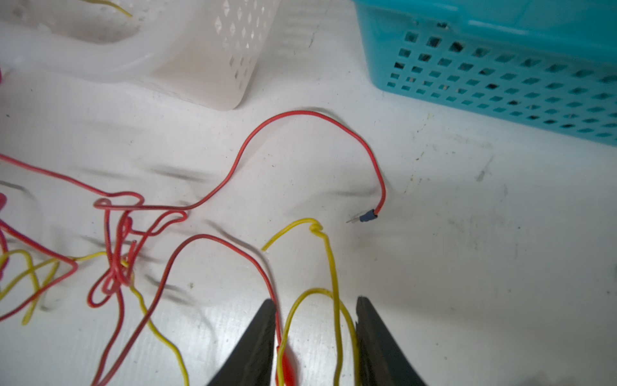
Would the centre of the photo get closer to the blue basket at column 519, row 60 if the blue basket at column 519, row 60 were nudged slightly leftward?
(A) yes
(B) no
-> (A)
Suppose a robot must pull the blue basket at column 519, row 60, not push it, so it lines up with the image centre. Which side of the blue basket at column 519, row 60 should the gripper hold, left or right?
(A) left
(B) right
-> (A)
